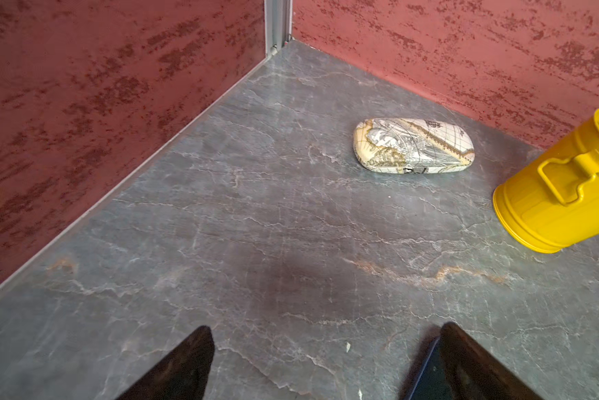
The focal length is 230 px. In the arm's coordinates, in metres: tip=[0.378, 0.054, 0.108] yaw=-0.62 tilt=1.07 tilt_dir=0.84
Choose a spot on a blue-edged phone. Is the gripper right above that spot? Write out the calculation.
Blue-edged phone: pixel (429, 397)
Where the gripper would land: (302, 351)
Error right in the picture ≈ 0.092 m
Error up in the picture ≈ -0.027 m
Picture right, in the arm's axes = (cos(yaw), sin(yaw)) = (cos(-0.62), sin(-0.62)) = (0.814, -0.581)
Picture up, in the arm's axes = (-sin(yaw), cos(yaw)) = (0.581, 0.814)
Move = error right * picture right + error up * picture up = 0.092 * (0.814, -0.581) + (-0.027) * (0.581, 0.814) = (0.059, -0.075) m
New position = tip + move = (0.378, 0.054) + (0.059, -0.075) = (0.437, -0.021) m
Length of the move = sqrt(0.059^2 + (-0.075)^2) = 0.095 m
Lined up (within 0.02 m)? 0.095 >= 0.02, so no
